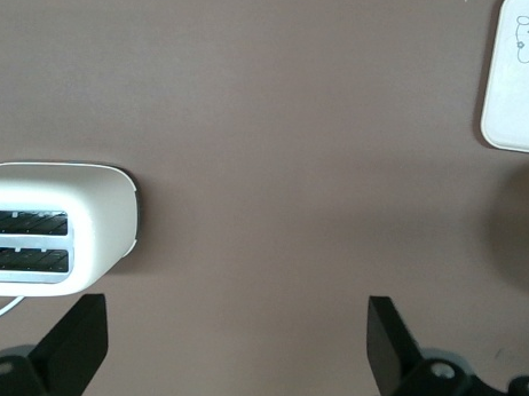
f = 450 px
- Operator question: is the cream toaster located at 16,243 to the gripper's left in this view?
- Yes.
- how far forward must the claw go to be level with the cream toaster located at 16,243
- 32.5 cm.
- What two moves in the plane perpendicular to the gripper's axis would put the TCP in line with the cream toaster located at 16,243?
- Left 26.8 cm, down 6.6 cm.
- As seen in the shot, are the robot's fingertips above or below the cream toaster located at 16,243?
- Below.
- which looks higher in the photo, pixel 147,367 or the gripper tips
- The gripper tips.
